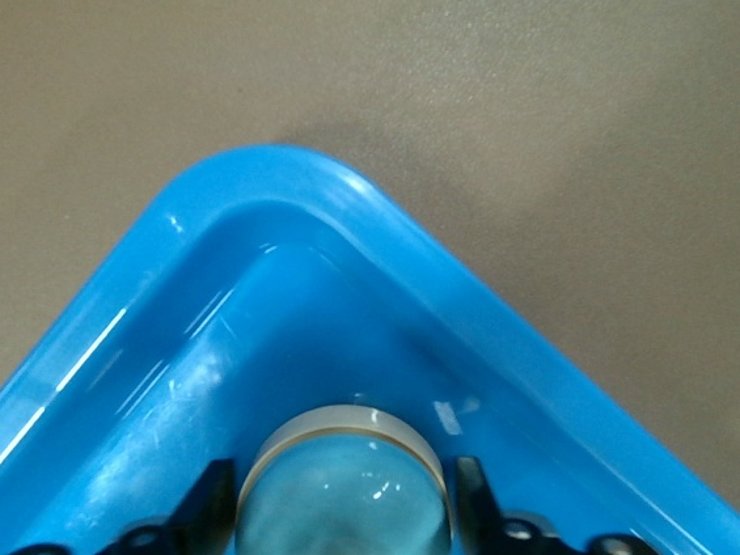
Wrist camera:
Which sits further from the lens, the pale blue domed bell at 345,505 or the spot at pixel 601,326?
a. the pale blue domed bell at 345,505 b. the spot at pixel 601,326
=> b. the spot at pixel 601,326
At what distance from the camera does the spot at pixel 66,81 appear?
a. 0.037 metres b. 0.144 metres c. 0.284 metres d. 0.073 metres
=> b. 0.144 metres
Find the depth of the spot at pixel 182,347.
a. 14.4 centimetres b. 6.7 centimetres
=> a. 14.4 centimetres
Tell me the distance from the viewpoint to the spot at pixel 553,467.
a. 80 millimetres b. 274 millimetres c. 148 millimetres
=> c. 148 millimetres
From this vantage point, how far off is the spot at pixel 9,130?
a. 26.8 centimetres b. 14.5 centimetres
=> b. 14.5 centimetres
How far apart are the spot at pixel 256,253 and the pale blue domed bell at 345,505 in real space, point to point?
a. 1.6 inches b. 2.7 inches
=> b. 2.7 inches
